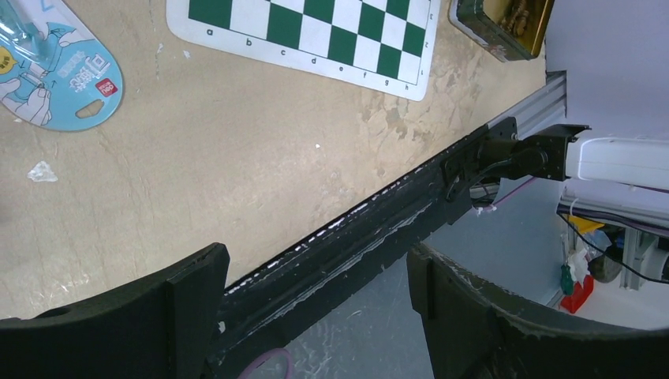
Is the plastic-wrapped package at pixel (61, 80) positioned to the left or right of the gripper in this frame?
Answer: Left
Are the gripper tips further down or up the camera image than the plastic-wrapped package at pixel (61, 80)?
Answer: Down
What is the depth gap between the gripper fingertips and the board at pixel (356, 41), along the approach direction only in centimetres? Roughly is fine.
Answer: Approx. 32cm
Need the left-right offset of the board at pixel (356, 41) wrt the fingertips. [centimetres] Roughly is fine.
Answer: Right by 3cm
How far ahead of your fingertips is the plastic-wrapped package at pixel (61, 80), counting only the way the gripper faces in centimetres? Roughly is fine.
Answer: Approx. 16cm
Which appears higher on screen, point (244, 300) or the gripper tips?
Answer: The gripper tips
